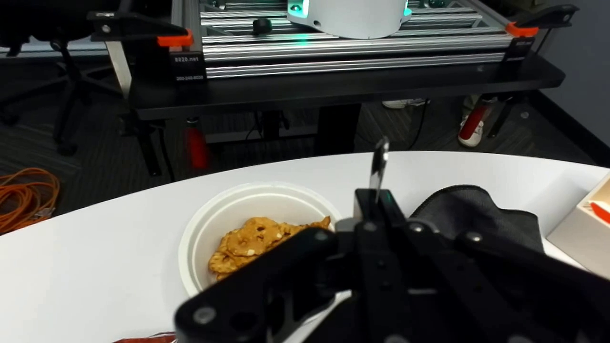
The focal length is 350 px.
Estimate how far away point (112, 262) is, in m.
0.351
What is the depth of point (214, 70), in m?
0.428
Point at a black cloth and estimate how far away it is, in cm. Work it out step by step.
Location: (460, 208)
Edge pixels: (419, 206), (538, 223)
Size in the image = √((538 - 419)² + (223 - 206)²) = 120 px
Physical size ≈ 12.8 cm
Distance from the camera = focal length · physical size / size in the image = 350 · 12.8 / 120 = 37.3 cm
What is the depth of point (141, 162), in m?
1.482
